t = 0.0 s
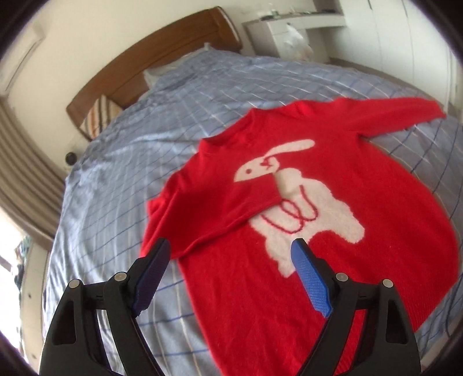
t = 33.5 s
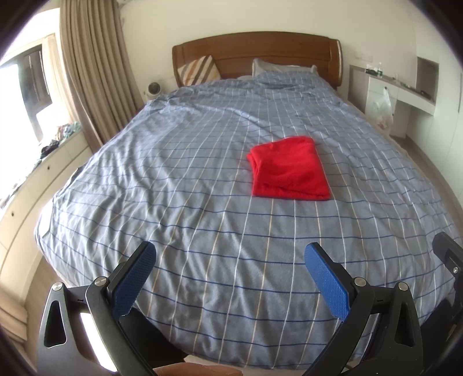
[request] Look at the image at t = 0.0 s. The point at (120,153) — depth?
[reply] Approximately 66.7cm
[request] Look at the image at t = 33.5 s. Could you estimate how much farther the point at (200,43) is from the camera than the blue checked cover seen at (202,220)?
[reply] Approximately 98.4cm
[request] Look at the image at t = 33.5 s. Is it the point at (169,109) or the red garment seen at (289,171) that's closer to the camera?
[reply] The red garment seen at (289,171)
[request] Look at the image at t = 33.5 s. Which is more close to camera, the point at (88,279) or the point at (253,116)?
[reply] The point at (88,279)
